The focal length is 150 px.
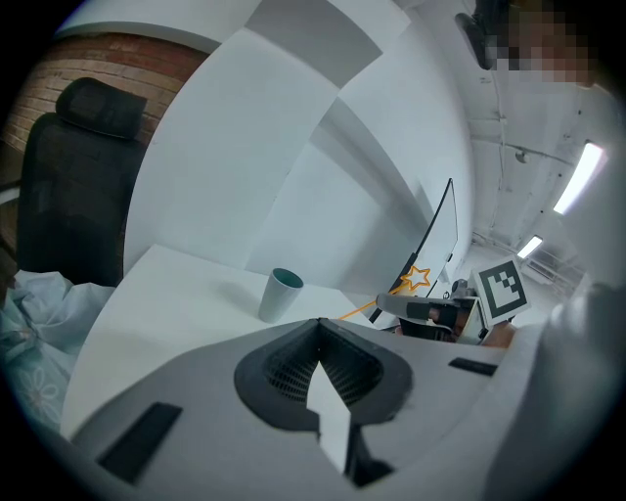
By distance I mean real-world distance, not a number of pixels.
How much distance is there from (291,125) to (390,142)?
502 millimetres

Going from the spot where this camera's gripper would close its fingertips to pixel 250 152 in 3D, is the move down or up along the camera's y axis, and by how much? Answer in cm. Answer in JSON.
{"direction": "up", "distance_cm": 32.1}

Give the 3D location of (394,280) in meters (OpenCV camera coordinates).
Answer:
(0.865, 0.345, 1.461)

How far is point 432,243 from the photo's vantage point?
0.86 m

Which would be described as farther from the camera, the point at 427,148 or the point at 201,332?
the point at 427,148

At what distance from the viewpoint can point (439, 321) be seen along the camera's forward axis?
130 millimetres

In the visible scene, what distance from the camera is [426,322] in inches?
5.41

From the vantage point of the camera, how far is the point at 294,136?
381mm

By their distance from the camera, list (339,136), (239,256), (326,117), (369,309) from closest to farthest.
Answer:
1. (239,256)
2. (326,117)
3. (339,136)
4. (369,309)

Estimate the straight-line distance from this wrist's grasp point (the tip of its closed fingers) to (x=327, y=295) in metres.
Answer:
0.55

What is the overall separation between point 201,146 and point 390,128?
76.8 centimetres

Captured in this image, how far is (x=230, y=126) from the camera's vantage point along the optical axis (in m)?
0.29

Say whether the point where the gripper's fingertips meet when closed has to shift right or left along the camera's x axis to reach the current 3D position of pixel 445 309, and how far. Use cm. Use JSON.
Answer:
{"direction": "right", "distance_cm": 14.2}

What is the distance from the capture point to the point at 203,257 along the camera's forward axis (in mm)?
396

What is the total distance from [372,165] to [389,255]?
2.543ft

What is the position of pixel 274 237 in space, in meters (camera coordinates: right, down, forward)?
(-0.186, -0.052, 0.670)

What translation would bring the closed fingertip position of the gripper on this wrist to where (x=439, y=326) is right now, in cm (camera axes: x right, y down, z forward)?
(13.9, 3.8, 2.0)

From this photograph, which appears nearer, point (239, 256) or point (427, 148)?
point (239, 256)

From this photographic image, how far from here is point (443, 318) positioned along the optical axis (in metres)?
0.13

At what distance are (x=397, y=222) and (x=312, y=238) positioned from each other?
751 millimetres

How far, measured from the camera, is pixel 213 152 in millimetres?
304

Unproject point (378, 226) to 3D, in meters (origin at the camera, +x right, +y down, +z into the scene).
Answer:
(0.444, -0.154, 0.979)

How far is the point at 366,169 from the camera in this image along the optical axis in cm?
75.1

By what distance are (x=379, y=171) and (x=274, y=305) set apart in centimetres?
89.5

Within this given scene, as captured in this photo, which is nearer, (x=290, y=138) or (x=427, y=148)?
(x=290, y=138)

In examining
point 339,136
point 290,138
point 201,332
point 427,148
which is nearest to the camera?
point 201,332

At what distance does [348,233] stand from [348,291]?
494mm
